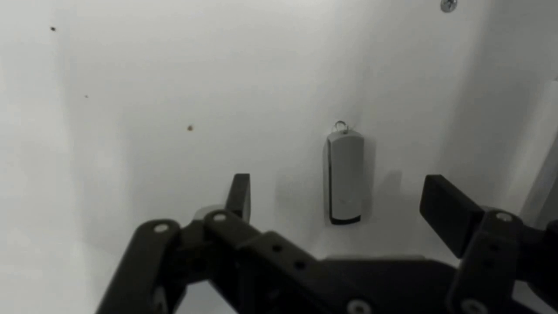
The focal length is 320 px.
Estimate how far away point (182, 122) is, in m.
0.159
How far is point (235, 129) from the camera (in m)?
0.162
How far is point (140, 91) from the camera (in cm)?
15.2
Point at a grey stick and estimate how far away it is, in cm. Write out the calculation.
Position in the image: (346, 176)
Edges: (343, 121), (345, 224)
Size in pixels = √((345 − 343)² + (224 − 121)²) = 103 px
Actual size ≈ 5.8 cm
Depth = focal length × actual size / size in pixels = 320 × 5.8 / 103 = 18.0 cm
